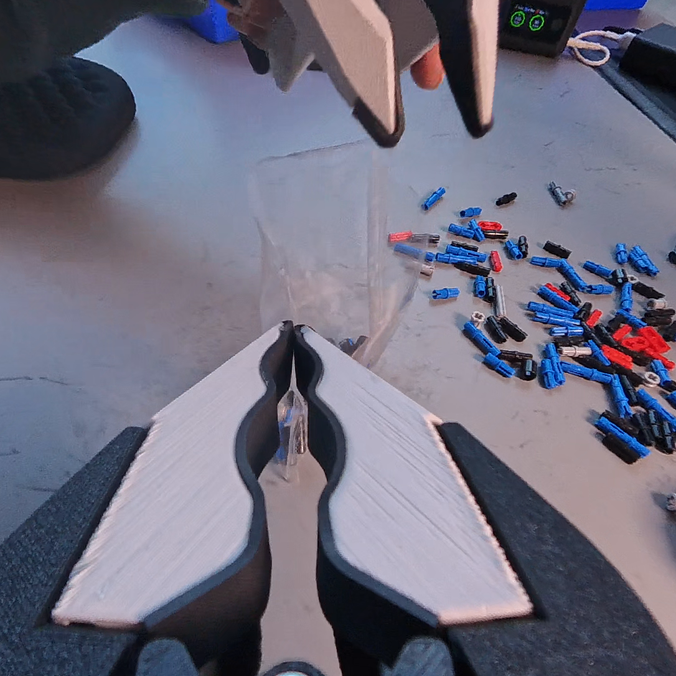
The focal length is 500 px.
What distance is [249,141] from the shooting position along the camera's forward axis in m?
0.366

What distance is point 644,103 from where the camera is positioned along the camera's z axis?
49.8cm

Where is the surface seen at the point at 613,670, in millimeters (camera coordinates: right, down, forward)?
(32, 39, 58)

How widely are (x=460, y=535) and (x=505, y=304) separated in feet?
0.763

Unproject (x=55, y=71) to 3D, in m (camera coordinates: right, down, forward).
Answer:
(-0.196, -0.181, 0.349)

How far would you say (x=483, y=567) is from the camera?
69 millimetres

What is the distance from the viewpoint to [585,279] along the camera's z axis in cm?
31.7

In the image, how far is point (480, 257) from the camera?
30.9 cm

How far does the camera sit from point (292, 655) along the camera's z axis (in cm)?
15.8

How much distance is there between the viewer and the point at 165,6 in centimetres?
25.6

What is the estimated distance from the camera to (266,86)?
0.424 metres

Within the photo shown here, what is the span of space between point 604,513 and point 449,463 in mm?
163

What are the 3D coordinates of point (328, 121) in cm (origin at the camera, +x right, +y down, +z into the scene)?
(-0.9, -16.3, 40.1)

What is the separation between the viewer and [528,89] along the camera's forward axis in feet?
1.603

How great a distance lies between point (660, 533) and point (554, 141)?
0.320 m
